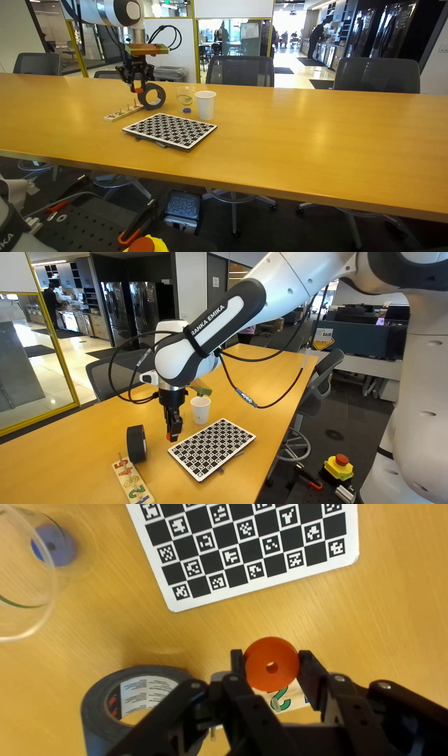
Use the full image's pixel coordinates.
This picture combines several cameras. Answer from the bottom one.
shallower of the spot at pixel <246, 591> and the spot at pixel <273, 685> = the spot at pixel <273, 685>
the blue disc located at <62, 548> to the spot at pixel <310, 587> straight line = 25.4 cm
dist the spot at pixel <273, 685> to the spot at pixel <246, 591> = 12.6 cm
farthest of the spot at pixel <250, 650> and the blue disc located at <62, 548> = the blue disc located at <62, 548>
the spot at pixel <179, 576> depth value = 26.2 cm
